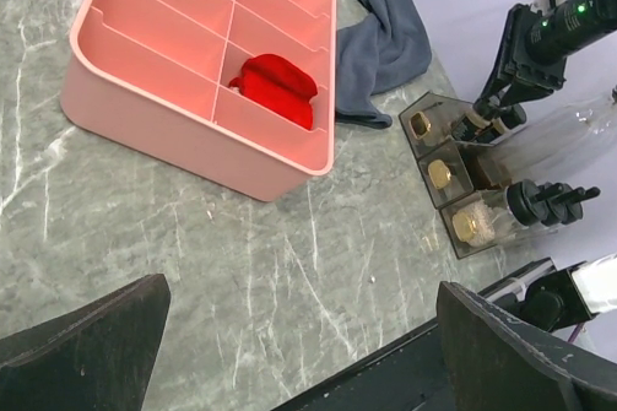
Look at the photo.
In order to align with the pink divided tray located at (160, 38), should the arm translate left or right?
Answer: left
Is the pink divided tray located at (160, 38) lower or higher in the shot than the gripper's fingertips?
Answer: higher
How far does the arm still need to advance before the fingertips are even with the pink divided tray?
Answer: 13.6 inches
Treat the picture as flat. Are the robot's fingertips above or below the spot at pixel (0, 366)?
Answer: above
